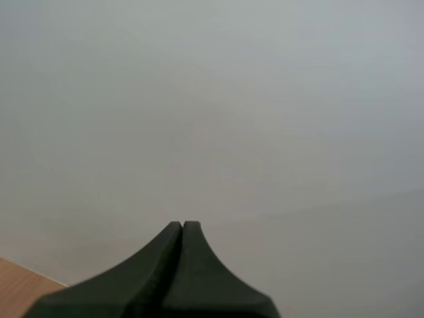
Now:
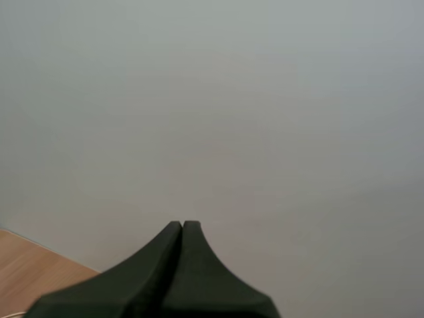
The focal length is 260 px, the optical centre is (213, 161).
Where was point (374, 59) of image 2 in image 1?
[325, 90]
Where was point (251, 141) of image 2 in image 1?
[205, 155]
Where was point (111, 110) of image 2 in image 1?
[61, 107]
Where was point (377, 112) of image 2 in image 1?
[324, 140]
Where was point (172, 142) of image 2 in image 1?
[126, 148]
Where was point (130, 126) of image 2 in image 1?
[82, 126]
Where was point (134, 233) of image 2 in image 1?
[79, 236]
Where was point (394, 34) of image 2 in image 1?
[344, 71]
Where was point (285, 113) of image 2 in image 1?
[240, 131]
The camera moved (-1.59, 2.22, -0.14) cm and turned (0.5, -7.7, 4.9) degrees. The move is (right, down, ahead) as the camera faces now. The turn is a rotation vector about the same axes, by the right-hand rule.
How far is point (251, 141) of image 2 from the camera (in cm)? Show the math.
In image 1: (205, 155)
Lens distortion: small
With the camera's turn undone = (205, 155) rotated by (-0.5, 7.7, -4.9) degrees = (240, 156)
Shift in y = 156 - 141 = 15 px
Pixels from centre = 156 - 161 = -5 px
Depth = (focal length * move down - pixels from centre * move ahead) / shift = (260 * 2.22 - (-5) * (-0.14)) / 15 = (577.2 - 0.7) / 15 = 576.5 / 15 = 38.4 cm
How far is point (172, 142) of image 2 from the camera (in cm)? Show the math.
In image 1: (126, 148)
Lens distortion: small
With the camera's turn undone = (126, 148) rotated by (-0.5, 7.7, -4.9) degrees = (163, 156)
Shift in y = 156 - 142 = 14 px
Pixels from centre = 156 - 161 = -5 px
Depth = (focal length * move down - pixels from centre * move ahead) / shift = (260 * 2.22 - (-5) * (-0.14)) / 14 = (577.2 - 0.7) / 14 = 576.5 / 14 = 41.2 cm
